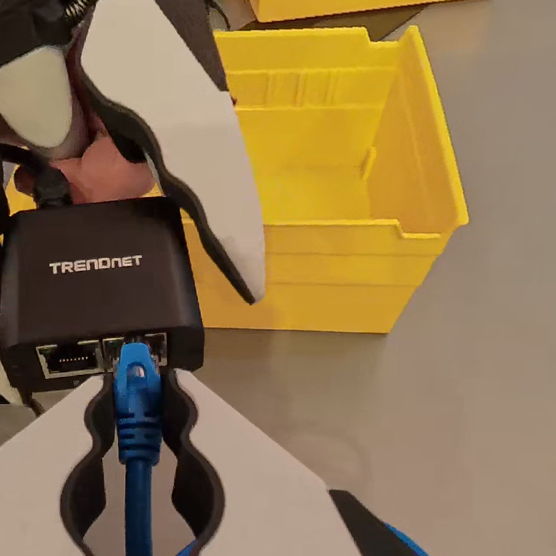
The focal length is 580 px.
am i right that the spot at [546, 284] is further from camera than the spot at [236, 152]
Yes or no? Yes.
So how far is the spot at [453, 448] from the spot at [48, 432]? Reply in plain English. 31.7 cm or so.
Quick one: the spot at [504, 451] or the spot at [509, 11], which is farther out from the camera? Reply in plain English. The farther one is the spot at [509, 11].
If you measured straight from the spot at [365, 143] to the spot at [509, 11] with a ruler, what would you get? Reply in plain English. The distance is about 33.1 cm.
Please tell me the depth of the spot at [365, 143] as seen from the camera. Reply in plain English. The depth is 54.7 cm.
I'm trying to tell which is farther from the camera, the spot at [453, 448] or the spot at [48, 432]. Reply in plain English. The spot at [453, 448], I'd say.
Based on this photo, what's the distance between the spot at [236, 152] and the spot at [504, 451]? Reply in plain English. Looks like 28.3 cm.
